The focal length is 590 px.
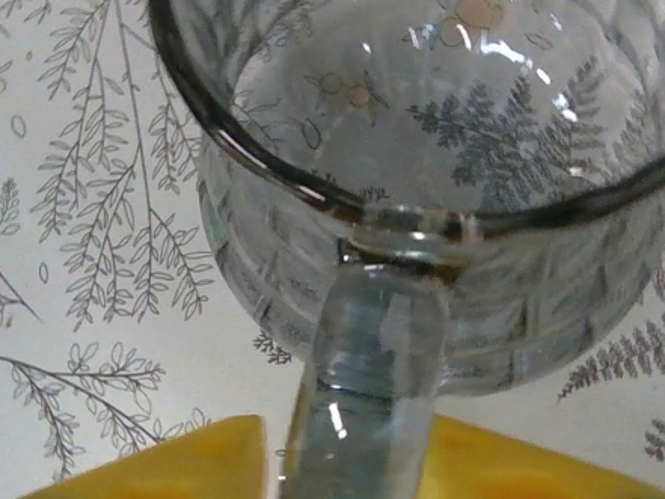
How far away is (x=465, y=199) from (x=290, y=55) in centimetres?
6.7

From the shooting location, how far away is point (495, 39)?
0.166 meters

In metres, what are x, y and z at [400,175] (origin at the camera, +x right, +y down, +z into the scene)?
(0.018, -0.020, 0.160)

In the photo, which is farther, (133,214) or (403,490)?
(133,214)

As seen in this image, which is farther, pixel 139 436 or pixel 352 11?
pixel 352 11

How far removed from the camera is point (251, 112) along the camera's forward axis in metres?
0.168

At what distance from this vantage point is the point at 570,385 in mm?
144

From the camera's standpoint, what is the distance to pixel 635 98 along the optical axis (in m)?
0.158

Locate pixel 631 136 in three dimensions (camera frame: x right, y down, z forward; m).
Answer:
(0.080, -0.030, 0.156)

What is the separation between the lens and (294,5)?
6.86 inches

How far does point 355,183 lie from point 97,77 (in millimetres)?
87

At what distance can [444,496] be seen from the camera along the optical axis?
0.069m

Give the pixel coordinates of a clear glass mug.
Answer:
(472, 112)

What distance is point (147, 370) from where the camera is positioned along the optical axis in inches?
6.10

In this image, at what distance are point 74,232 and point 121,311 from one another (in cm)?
2.7

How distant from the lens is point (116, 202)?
0.166 meters

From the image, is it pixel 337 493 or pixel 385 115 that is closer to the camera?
pixel 337 493

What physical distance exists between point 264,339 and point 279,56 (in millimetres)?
82
